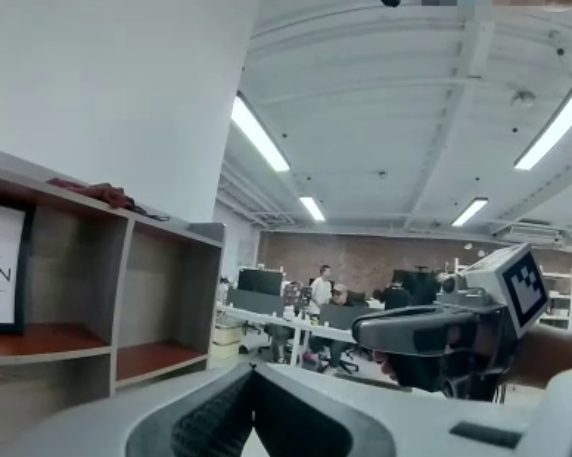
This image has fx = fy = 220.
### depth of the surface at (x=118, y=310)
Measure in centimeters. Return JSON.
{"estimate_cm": 26.1}

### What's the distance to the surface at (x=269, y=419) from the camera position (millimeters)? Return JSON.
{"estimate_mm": 78}

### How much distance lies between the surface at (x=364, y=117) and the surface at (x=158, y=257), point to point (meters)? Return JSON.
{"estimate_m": 2.389}

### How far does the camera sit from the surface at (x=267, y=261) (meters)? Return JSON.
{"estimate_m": 5.144}

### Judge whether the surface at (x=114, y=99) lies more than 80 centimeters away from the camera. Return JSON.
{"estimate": false}

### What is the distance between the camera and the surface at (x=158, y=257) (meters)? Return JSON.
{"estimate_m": 0.475}

